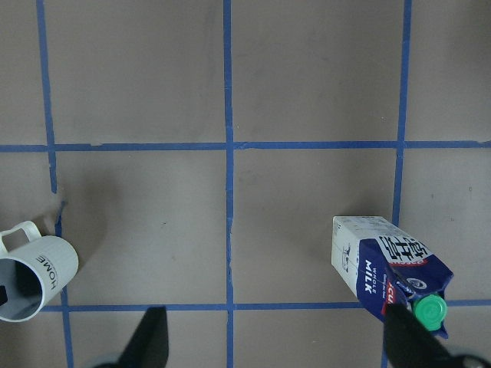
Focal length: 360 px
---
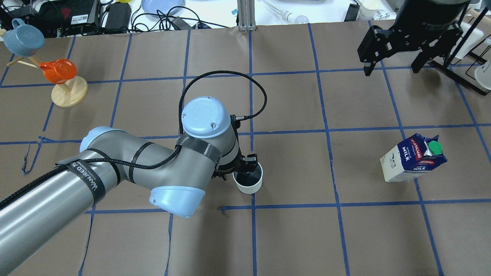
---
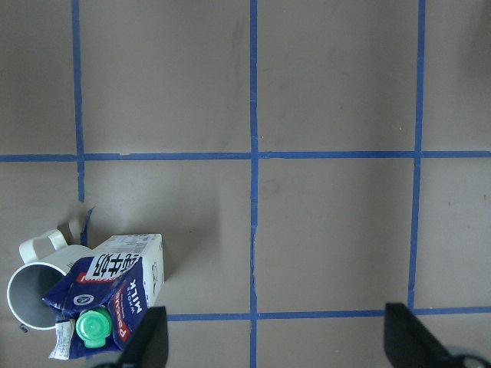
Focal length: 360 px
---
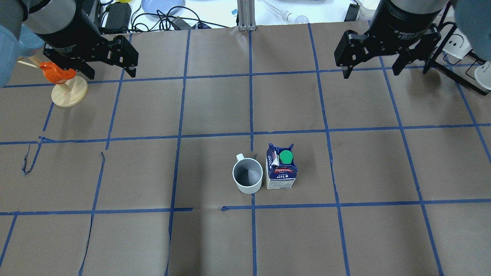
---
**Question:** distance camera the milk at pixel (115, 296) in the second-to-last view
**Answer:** Roughly 33.9 centimeters.

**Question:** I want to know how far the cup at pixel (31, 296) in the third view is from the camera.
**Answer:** The camera is 45.0 centimeters from the cup at pixel (31, 296) in the third view.

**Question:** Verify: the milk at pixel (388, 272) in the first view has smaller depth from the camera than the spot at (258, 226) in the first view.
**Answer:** Yes

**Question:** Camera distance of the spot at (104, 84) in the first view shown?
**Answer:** The depth is 47.6 centimeters.

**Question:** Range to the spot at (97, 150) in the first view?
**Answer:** Somewhere near 49.0 centimeters.

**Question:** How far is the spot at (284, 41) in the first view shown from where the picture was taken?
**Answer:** Roughly 46.9 centimeters.

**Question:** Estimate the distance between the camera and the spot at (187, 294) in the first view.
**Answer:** It's 52.6 centimeters away.

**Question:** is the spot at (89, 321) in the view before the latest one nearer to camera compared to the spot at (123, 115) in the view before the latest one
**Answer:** Yes

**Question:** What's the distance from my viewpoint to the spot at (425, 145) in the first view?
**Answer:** The spot at (425, 145) in the first view sits about 49.5 centimeters away.

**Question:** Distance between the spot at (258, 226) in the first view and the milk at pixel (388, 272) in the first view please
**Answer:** Approximately 20.5 centimeters.

